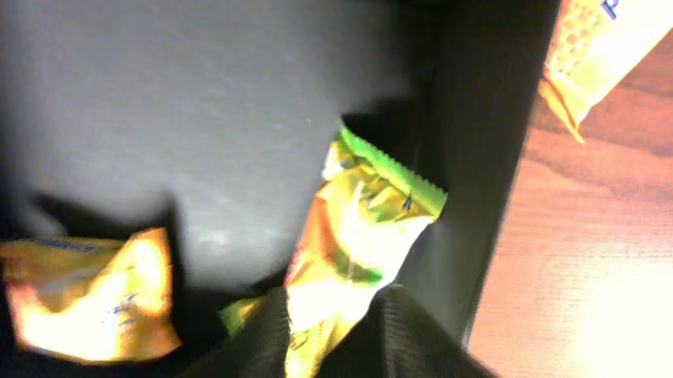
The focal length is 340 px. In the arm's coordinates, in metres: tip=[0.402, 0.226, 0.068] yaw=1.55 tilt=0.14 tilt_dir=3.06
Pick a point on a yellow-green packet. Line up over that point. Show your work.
Yellow-green packet: pixel (363, 225)
Going straight down, the gripper lands at: (332, 250)
Gap right in the picture ≈ 0.012 m
Gap up in the picture ≈ 0.011 m
Picture right, in the arm's axes = (cos(yaw), sin(yaw)) = (cos(1.55), sin(1.55)) = (0.021, 1.000)
Picture up, in the arm's axes = (-sin(yaw), cos(yaw)) = (-1.000, 0.021)
Move = gap right × picture right + gap up × picture up = 0.012 × (0.021, 1.000) + 0.011 × (-1.000, 0.021) = (-0.011, 0.012) m
Goal = tip + move = (0.402, 0.226) + (-0.011, 0.012) = (0.391, 0.238) m
Length of the move = √((-0.011)² + 0.012²) = 0.016 m
Already lined up (within 0.02 m)? 0.016 < 0.02, so yes
